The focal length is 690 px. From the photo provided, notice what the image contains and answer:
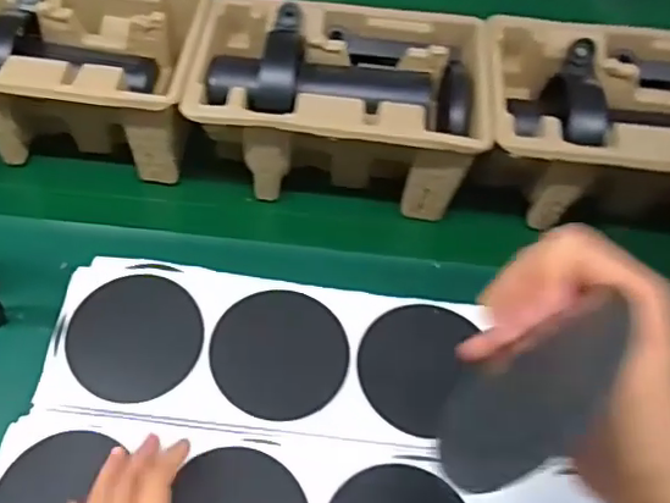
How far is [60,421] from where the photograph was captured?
440mm

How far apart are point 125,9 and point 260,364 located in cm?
34.2

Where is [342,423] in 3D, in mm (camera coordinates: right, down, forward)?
(2, 111, 453)

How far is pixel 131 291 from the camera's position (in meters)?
0.49

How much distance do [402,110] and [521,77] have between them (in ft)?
0.45

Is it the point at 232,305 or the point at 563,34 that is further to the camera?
the point at 563,34

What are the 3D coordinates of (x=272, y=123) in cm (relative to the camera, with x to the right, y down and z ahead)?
(-4.7, -9.3, 49.7)

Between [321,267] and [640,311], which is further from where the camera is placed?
[321,267]

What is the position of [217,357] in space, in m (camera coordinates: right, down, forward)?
(-0.081, 0.072, 0.465)

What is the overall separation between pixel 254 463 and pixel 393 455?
3.43 inches

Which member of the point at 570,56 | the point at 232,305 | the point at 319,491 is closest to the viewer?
the point at 319,491

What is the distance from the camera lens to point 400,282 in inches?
22.13

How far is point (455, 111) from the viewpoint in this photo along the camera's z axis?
52.2 centimetres

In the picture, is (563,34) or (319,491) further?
(563,34)

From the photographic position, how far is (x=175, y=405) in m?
0.45

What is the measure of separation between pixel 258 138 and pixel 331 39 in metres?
0.11

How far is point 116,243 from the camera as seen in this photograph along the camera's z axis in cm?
54.0

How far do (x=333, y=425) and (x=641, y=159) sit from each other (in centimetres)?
28.2

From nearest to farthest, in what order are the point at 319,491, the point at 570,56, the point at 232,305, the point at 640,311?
the point at 640,311
the point at 319,491
the point at 232,305
the point at 570,56

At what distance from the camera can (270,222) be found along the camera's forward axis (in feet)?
2.02

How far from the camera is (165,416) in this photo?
0.45 metres

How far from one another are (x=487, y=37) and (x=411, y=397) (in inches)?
11.53

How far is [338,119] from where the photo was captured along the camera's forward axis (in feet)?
1.65
